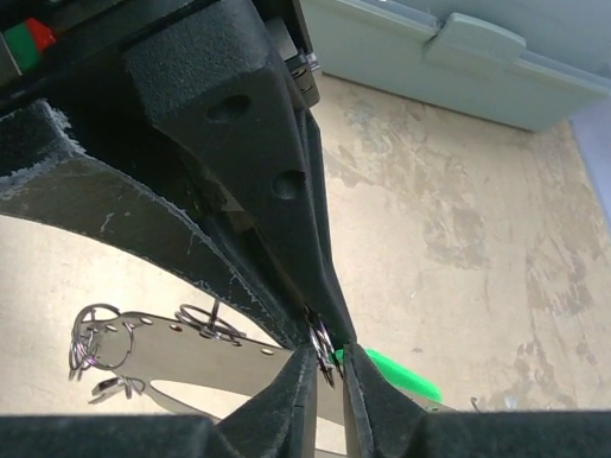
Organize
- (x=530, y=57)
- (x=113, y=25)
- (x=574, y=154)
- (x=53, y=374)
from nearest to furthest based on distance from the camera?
(x=113, y=25) < (x=53, y=374) < (x=530, y=57) < (x=574, y=154)

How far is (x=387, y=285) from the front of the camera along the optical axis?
480 millimetres

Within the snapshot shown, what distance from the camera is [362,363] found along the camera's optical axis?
11.2 centimetres

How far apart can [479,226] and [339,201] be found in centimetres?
17.1

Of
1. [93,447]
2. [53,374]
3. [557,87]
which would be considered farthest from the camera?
[557,87]

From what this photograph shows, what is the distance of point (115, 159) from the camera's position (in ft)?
0.31

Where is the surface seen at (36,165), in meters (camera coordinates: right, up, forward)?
(-0.042, 0.010, 0.083)

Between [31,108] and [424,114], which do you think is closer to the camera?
[31,108]

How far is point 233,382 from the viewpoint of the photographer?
185 mm

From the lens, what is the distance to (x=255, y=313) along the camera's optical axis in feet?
0.48

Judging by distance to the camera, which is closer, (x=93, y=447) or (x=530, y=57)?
(x=93, y=447)

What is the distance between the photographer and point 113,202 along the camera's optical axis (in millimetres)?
102

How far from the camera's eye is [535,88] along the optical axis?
0.56 meters

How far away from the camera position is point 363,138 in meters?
0.55

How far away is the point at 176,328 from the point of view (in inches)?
6.68

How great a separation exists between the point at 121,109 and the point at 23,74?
0.02 metres

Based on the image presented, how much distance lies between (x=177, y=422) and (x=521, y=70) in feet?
1.91

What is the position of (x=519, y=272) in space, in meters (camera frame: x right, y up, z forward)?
(0.235, -0.048, 0.551)

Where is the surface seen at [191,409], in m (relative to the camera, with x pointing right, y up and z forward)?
(-0.079, -0.127, 0.362)

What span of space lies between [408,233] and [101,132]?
1.457ft

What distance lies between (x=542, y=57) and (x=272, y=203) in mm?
509

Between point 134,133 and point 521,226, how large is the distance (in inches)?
21.93

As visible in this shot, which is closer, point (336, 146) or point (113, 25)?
point (113, 25)
